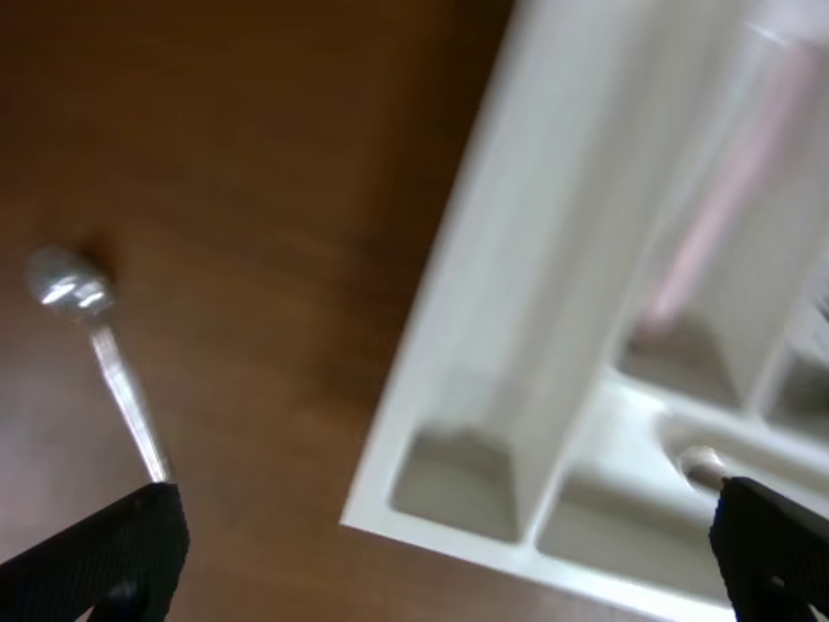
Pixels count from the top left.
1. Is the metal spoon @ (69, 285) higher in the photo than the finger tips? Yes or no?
yes
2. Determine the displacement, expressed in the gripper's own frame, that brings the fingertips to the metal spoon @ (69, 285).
left: 193 mm, then down: 39 mm, then forward: 186 mm
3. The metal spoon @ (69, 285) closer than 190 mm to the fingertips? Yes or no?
no
